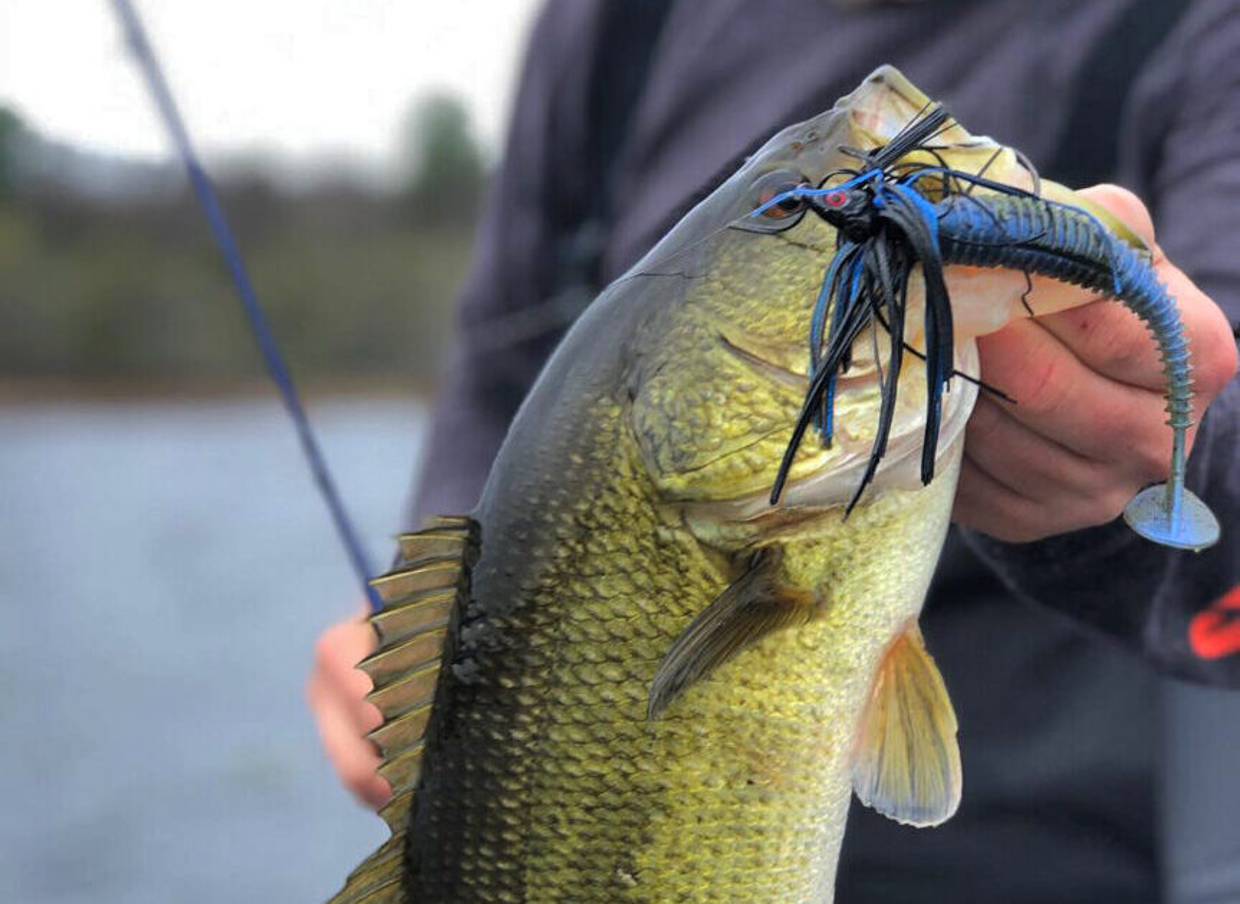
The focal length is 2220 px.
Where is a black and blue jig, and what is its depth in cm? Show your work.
Position in the image: (970, 237)
Endpoints: (798, 186), (1216, 522)
Span in the image = sqrt((1216 - 798)^2 + (522 - 186)^2) = 536 px
Actual span: about 12.5 cm
Distance from the camera = focal length * actual span / span in the image = 2220 * 12.5 / 536 = 51.8 cm
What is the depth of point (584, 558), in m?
0.572
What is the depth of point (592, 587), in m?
0.570
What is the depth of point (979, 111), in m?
0.745
